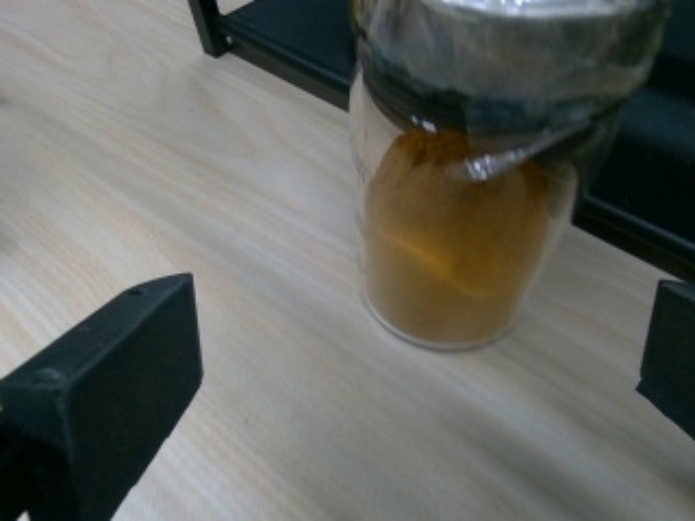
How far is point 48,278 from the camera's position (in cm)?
16.5

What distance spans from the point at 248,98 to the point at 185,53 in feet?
0.177

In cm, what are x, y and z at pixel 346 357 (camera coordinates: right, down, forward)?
(0.0, 3.0, 14.4)

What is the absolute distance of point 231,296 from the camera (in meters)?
0.157

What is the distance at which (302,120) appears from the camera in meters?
0.206

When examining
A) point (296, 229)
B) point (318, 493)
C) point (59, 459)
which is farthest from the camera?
point (296, 229)

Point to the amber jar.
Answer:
(465, 218)

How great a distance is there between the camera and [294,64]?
21.6 cm

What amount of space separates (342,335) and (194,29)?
0.198 m

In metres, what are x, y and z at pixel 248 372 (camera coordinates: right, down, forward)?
(-0.029, 0.033, 0.143)

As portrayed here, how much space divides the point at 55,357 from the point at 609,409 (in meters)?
0.137

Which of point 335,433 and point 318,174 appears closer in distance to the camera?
point 335,433

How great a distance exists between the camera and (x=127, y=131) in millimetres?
209

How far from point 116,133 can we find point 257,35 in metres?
0.079

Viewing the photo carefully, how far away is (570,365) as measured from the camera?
0.141m

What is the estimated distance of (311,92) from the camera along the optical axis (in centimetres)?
21.6

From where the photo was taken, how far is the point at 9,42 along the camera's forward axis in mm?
253

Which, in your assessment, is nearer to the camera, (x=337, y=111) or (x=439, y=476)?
(x=439, y=476)
